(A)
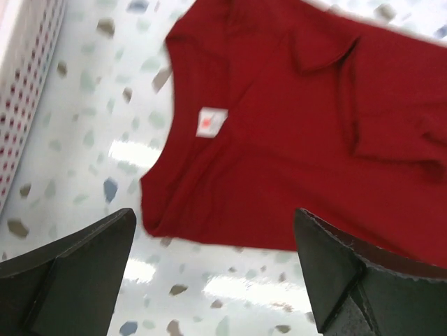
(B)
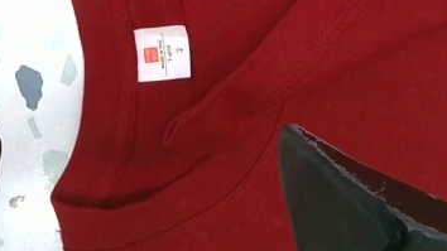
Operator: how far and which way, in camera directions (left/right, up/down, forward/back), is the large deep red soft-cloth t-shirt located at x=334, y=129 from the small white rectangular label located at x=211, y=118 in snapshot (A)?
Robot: Right 4.8in, down 0.4in, forward 0.3in
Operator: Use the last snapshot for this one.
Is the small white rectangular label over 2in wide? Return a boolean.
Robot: False
